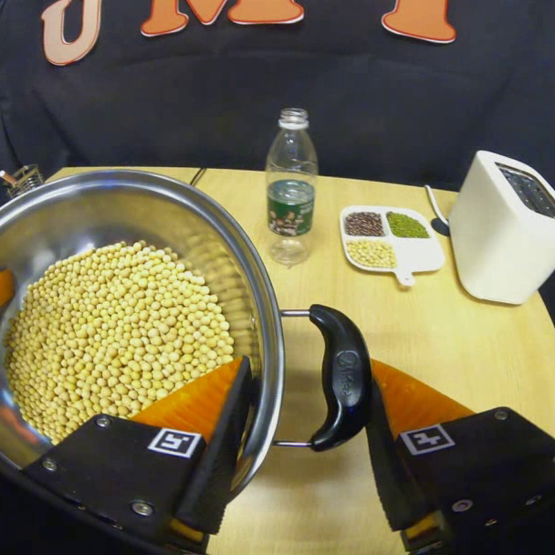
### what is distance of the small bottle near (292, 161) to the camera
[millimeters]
The small bottle near (292, 161) has a depth from the camera of 302 millimeters.

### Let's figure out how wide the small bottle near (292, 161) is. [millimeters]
The physical width of the small bottle near (292, 161) comes out to 52 millimeters.

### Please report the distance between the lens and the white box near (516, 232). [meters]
Seen from the camera, the white box near (516, 232) lies at a depth of 0.266 meters.

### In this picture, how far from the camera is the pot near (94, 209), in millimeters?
From where the picture was taken, the pot near (94, 209) is about 190 millimeters away.

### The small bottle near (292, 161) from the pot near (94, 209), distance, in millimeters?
The direct distance between the small bottle near (292, 161) and the pot near (94, 209) works out to 201 millimeters.

